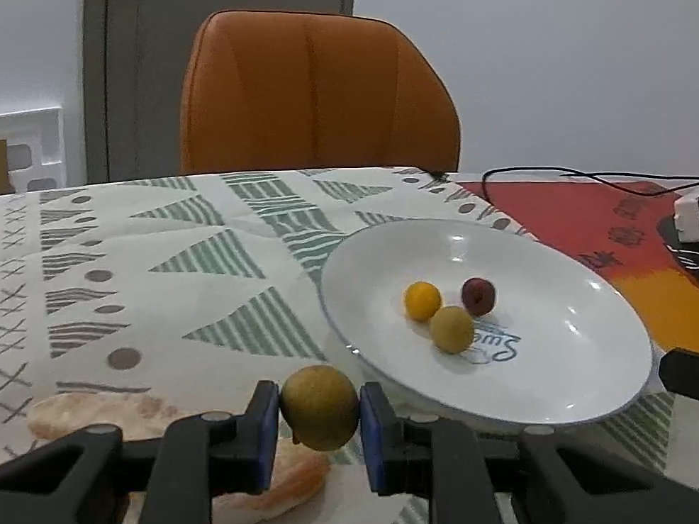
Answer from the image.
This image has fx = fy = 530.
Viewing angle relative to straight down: 61°
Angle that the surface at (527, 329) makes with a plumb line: 86°
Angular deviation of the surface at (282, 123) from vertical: 16°
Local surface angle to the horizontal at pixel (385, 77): 71°
